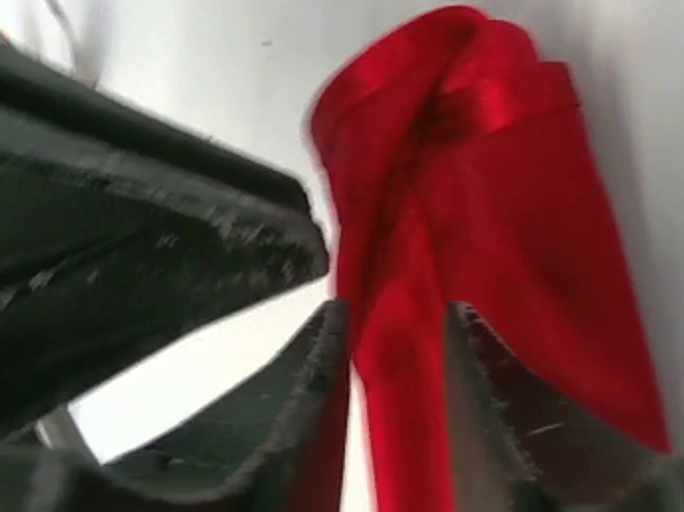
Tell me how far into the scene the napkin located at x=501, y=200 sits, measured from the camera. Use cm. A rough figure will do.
Close to 16 cm.
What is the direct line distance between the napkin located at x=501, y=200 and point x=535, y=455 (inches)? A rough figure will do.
About 3 in apart.
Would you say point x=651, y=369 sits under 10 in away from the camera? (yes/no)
yes
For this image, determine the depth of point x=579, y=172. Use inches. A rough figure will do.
6 in or so.
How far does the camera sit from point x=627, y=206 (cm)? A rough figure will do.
The camera is 15 cm from point x=627, y=206.
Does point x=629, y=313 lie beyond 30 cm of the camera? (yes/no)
no
